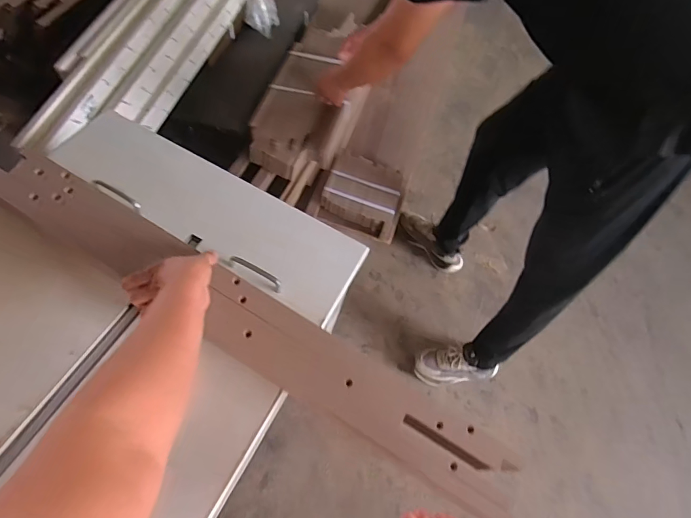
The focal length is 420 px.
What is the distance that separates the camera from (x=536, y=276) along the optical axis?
3.767 ft

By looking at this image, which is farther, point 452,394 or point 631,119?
point 452,394

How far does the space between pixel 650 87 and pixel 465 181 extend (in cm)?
69.2

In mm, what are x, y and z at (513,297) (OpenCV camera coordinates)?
(486, 113, 1230)

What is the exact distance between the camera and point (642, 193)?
0.868 m

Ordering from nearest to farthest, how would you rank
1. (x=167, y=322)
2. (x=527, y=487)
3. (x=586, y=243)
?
(x=167, y=322), (x=586, y=243), (x=527, y=487)

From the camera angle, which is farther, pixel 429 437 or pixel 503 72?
pixel 503 72

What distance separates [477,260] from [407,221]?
366 mm

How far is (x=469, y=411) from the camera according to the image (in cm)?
143.5

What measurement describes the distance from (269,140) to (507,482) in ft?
4.299

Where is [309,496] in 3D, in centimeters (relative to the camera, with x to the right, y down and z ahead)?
(-10.6, 68.9, 123.4)

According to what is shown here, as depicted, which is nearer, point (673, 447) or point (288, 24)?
point (673, 447)

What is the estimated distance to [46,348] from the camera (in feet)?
1.971

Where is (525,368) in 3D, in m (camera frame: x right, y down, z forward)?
(0.667, 0.407, 1.577)

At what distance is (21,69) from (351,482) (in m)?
1.784

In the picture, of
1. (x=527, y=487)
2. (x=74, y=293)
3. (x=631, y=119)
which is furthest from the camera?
(x=527, y=487)

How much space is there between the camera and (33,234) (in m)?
0.650

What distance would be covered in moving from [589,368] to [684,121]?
1.174 meters

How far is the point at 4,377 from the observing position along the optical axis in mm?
581

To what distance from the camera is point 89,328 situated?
0.617 metres

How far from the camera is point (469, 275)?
67.93 inches

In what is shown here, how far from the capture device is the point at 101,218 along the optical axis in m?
0.668

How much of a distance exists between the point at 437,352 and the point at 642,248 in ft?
4.130
